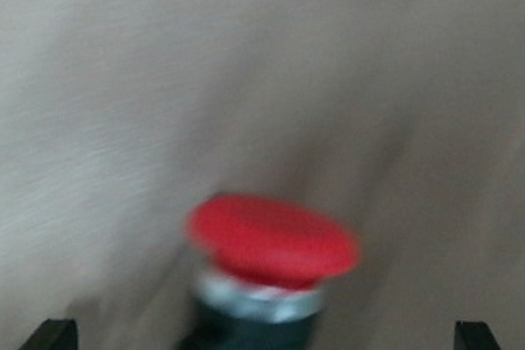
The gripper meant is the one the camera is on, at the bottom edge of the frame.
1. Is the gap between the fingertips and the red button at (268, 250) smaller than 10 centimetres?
yes
